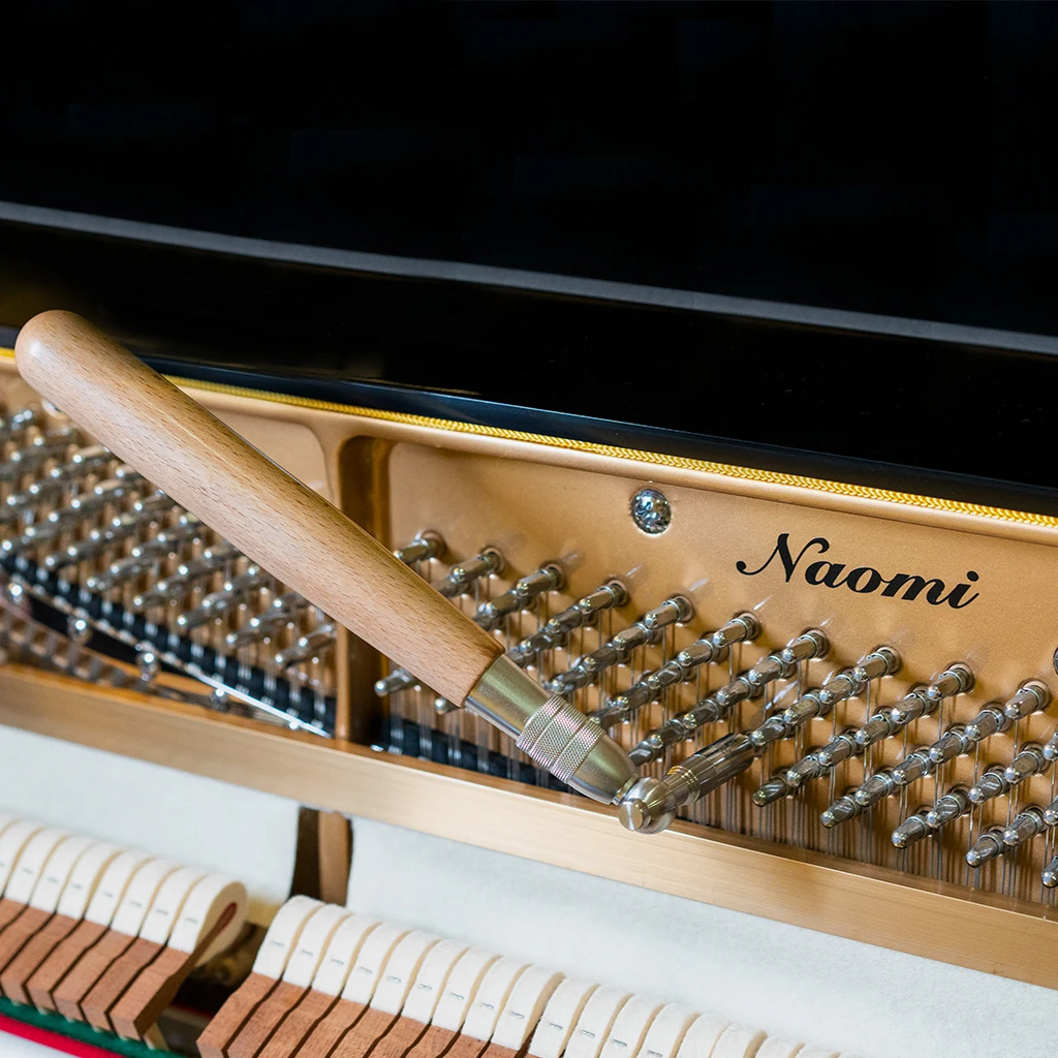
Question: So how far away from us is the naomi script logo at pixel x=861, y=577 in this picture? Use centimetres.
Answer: 81 centimetres

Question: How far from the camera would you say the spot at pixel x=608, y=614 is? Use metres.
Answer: 0.87 metres

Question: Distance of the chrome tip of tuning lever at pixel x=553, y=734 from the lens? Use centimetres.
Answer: 78 centimetres

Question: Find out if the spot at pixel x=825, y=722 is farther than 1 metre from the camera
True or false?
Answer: False

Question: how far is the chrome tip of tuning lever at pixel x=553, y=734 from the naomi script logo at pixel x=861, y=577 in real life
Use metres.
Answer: 0.12 metres

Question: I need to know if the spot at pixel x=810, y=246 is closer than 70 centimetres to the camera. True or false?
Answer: False

